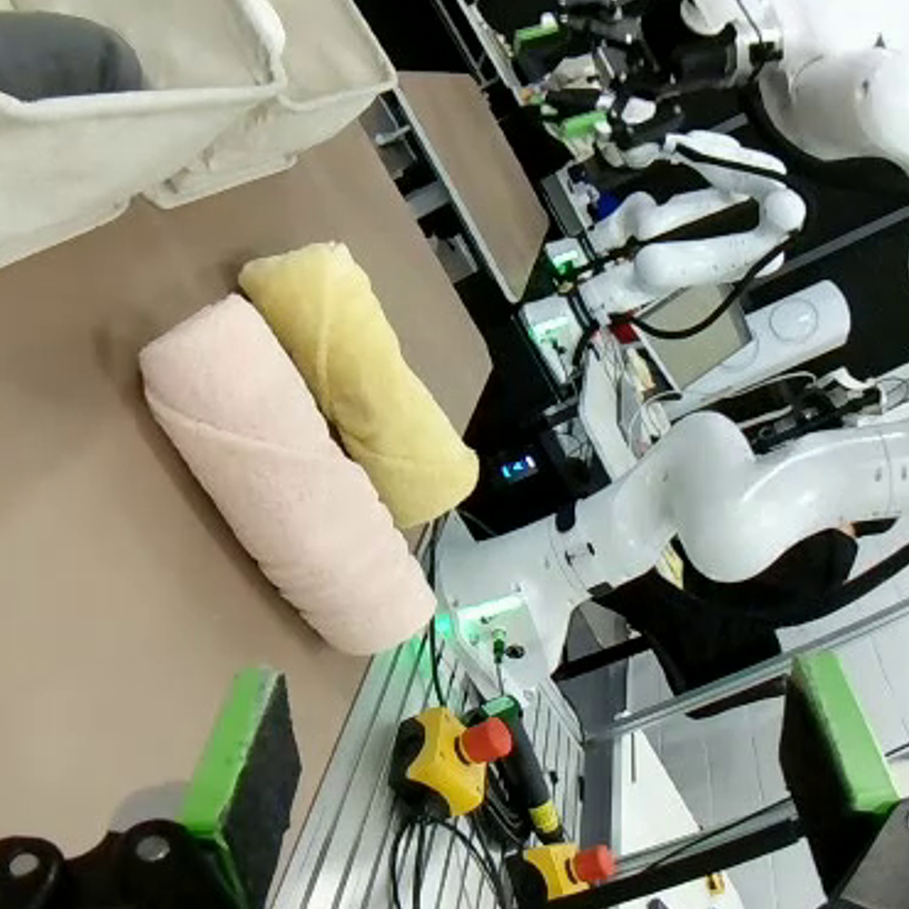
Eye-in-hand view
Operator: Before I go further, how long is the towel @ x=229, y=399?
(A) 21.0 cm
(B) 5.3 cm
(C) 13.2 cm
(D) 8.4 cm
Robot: (A) 21.0 cm
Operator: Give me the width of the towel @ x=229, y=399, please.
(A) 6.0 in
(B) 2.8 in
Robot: (B) 2.8 in
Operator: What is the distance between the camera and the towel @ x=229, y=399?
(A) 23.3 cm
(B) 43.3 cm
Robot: (B) 43.3 cm
